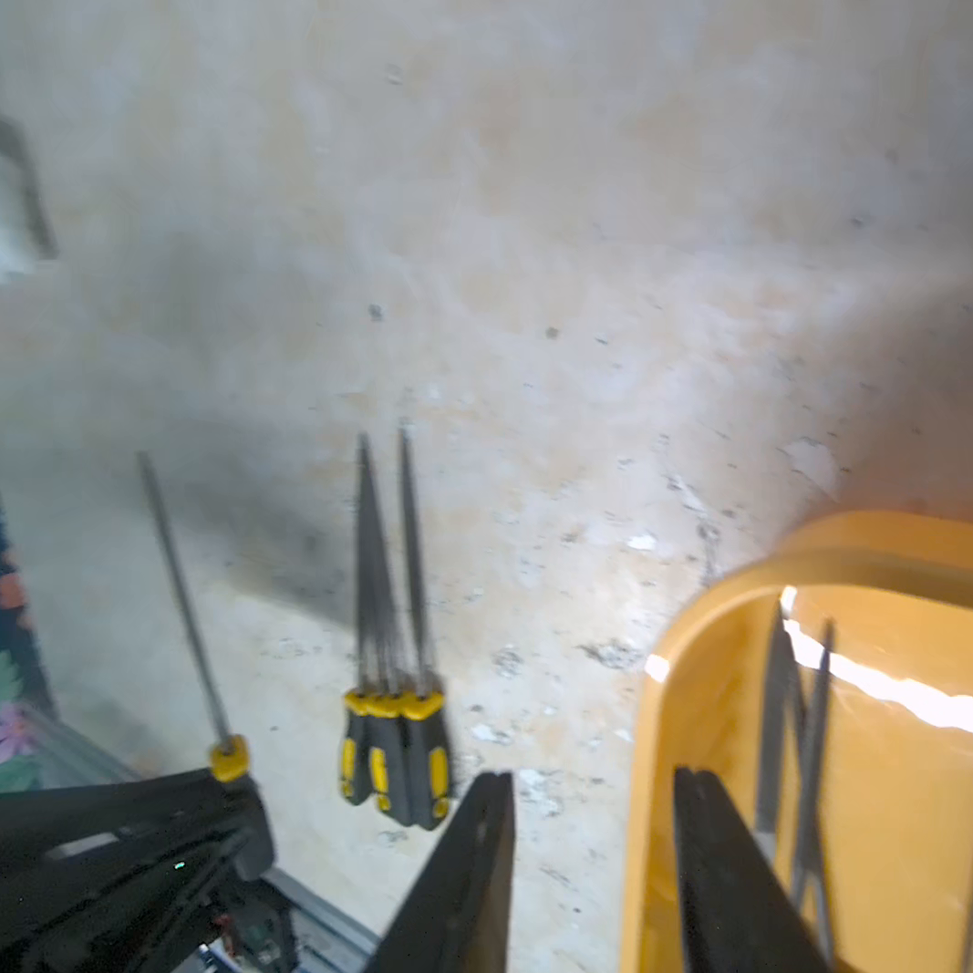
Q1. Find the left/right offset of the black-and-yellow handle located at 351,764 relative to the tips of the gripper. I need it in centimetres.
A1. Best guess: 11.4 cm to the left.

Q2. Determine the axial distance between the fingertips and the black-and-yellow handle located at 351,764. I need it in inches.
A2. The black-and-yellow handle located at 351,764: 5.8 in.

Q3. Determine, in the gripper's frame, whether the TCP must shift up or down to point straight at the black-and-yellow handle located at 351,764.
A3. It's down in the gripper's frame.

